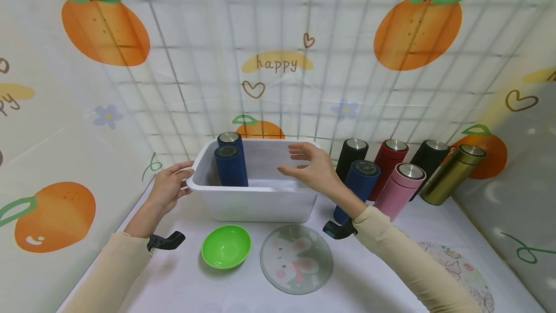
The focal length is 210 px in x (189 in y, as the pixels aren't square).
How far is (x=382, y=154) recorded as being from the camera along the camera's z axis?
22.42 inches

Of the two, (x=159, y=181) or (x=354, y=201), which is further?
(x=159, y=181)

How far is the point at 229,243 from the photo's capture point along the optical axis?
0.51 metres

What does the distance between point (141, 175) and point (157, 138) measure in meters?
0.15

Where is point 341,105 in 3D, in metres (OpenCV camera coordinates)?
(0.158, -0.141, 0.530)

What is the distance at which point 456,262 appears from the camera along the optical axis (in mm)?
510

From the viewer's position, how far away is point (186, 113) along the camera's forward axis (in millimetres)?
568

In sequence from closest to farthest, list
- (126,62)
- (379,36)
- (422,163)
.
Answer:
(379,36) → (126,62) → (422,163)

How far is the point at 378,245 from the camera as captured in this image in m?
0.34

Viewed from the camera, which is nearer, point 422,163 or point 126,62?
point 126,62

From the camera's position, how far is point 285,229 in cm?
57.0

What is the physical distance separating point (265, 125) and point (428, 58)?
1.344 feet

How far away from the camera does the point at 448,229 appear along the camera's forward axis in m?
0.58

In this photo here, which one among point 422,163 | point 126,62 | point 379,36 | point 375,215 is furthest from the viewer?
point 422,163

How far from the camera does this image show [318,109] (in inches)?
21.68

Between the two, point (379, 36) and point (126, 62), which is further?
point (126, 62)

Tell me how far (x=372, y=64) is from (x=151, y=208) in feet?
1.82

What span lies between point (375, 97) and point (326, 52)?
17.0cm

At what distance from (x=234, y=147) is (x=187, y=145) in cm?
23.9

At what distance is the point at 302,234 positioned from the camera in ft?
1.84

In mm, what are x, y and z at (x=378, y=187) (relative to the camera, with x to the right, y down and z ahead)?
(290, 103, 613)

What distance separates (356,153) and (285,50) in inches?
12.89

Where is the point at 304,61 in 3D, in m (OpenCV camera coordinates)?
(0.055, -0.234, 0.467)
